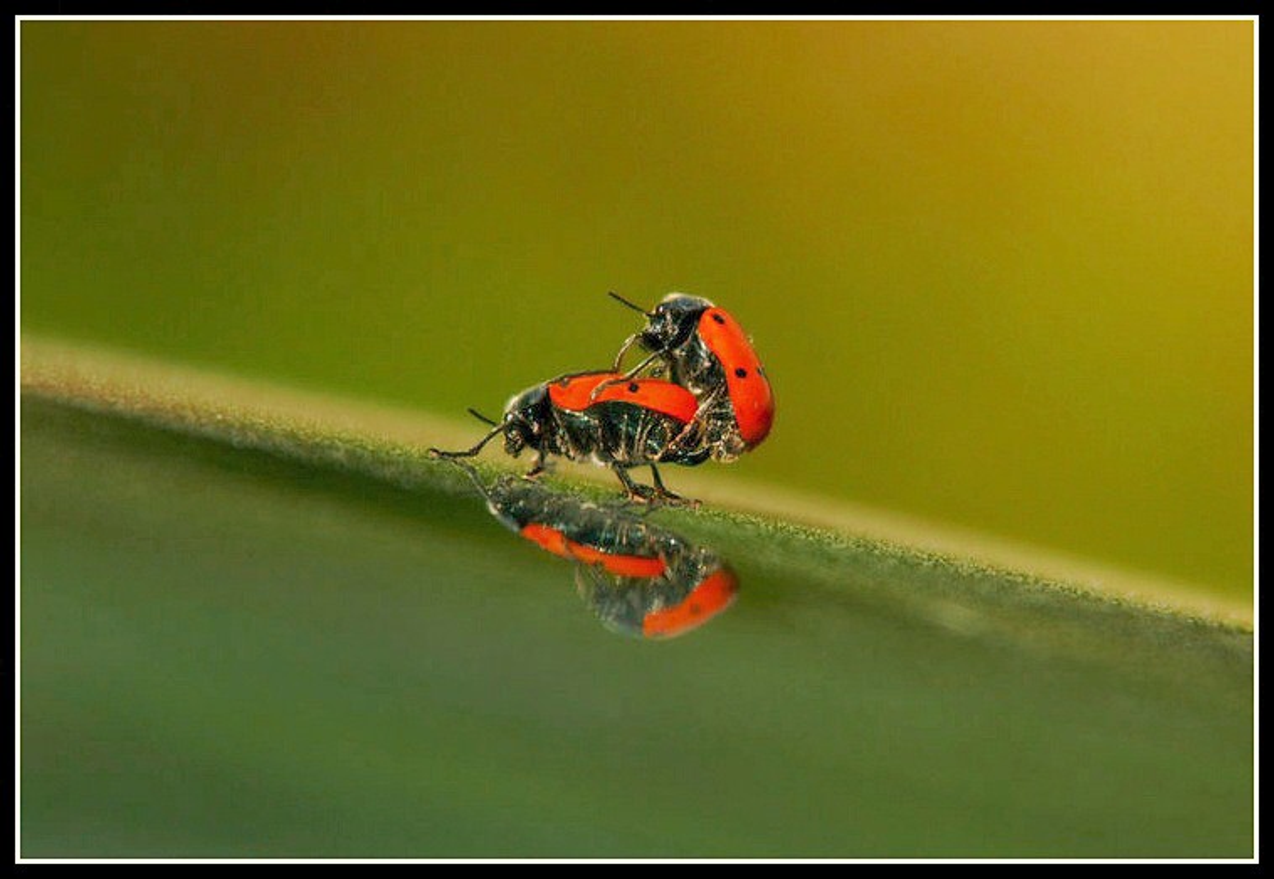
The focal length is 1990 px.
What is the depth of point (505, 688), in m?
0.043
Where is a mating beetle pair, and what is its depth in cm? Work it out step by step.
Position in the image: (652, 404)
Endpoints: (434, 454), (760, 367)
Size in pixels = √((760 - 434)² + (454 - 367)²) = 337 px
Real size ≈ 1.4 cm
Distance = focal length · real size / size in pixels = 1990 · 1.4 / 337 = 8.3 cm
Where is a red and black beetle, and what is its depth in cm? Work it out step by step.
Position in the image: (604, 426)
Endpoints: (432, 449), (701, 429)
Size in pixels = √((701 - 432)² + (449 - 429)²) = 270 px
Real size ≈ 1.1 cm
Distance = focal length · real size / size in pixels = 1990 · 1.1 / 270 = 8.1 cm
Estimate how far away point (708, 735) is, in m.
0.043
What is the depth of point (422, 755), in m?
0.041
